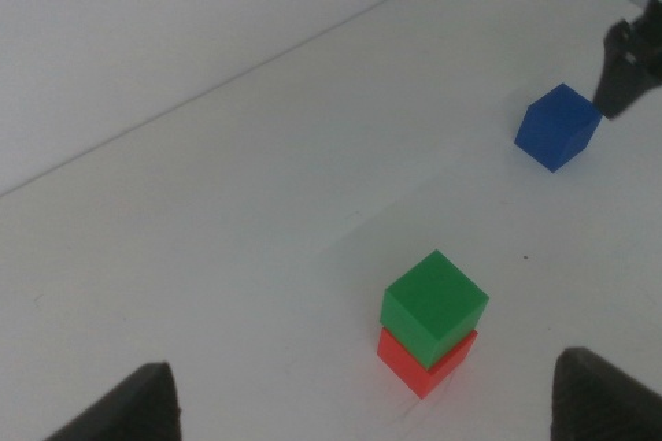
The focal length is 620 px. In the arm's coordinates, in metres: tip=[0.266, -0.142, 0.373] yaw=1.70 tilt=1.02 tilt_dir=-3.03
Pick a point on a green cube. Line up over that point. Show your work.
Green cube: pixel (435, 301)
Where the gripper would land: below the image
Error right in the image: about 0.052 m
Error up in the image: about 0.162 m
Image right, in the arm's axes = (cos(yaw), sin(yaw)) = (cos(1.70), sin(1.70)) = (-0.129, 0.992)
Image up, in the arm's axes = (-sin(yaw), cos(yaw)) = (-0.992, -0.129)
Move = error right * image right + error up * image up = 0.052 * (-0.129, 0.992) + 0.162 * (-0.992, -0.129) = (-0.167, 0.031) m
Target = tip + move = (0.266, -0.142) + (-0.167, 0.031) = (0.099, -0.111) m
Length of the move = sqrt((-0.167)^2 + 0.031^2) = 0.170 m
Lined up before the move (within 0.02 m)? 0.170 >= 0.02, so no
